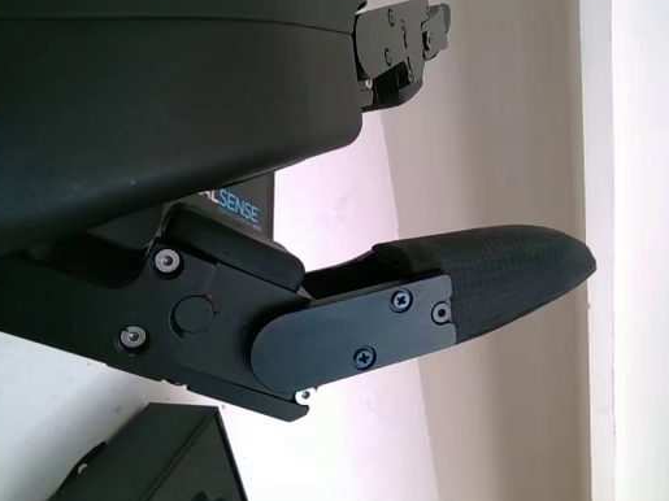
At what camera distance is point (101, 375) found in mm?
159

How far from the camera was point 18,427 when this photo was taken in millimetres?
134

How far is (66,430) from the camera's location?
0.15m

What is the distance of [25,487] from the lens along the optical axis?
0.443 ft

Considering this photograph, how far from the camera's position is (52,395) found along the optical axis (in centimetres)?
14.3

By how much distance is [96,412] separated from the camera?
157mm
